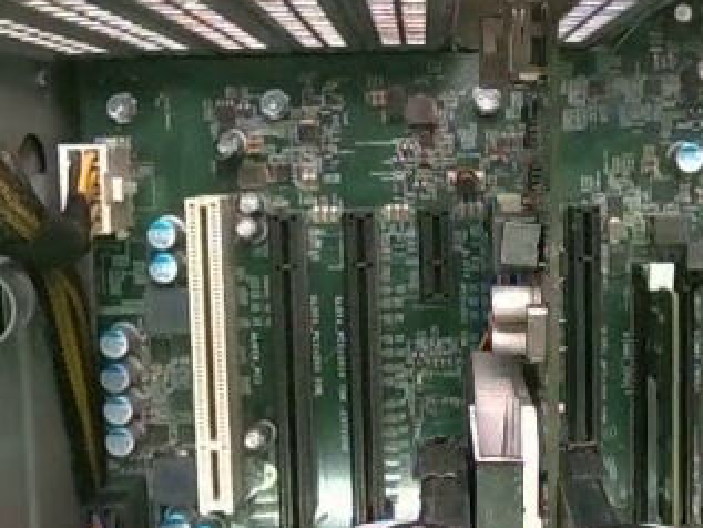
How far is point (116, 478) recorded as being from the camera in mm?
255

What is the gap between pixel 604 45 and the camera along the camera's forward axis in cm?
23.3

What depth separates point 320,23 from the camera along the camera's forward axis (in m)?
0.188

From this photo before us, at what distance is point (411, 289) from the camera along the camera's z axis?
246 mm

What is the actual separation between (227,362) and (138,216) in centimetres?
4.8

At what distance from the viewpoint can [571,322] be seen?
24.1 centimetres

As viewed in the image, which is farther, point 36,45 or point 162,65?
point 162,65

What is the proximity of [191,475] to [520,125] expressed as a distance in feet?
0.439

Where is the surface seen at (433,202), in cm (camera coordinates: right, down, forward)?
(2.3, -1.7, 24.3)

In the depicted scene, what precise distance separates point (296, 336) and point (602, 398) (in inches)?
3.46

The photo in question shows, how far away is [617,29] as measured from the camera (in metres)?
0.202

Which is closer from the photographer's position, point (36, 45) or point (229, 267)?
point (36, 45)

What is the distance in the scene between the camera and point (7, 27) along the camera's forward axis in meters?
0.182

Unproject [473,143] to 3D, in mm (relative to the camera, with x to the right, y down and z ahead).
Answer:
(34, -34, 240)

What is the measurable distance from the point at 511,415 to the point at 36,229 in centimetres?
10.5

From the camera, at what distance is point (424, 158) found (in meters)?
0.242
